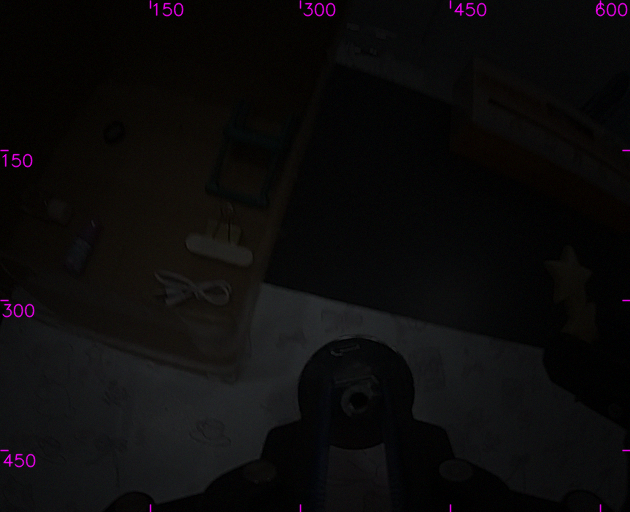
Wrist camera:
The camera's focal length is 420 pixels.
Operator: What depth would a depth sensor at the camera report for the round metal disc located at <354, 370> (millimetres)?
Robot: 124
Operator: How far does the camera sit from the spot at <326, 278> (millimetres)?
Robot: 417
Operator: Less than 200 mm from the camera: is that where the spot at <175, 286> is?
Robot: no
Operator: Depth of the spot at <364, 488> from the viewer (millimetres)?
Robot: 344
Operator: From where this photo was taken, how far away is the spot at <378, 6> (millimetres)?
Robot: 1101
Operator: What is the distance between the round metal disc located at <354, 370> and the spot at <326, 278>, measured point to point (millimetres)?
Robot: 293
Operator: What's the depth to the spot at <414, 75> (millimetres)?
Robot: 979
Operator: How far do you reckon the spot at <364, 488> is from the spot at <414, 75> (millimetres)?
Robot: 951
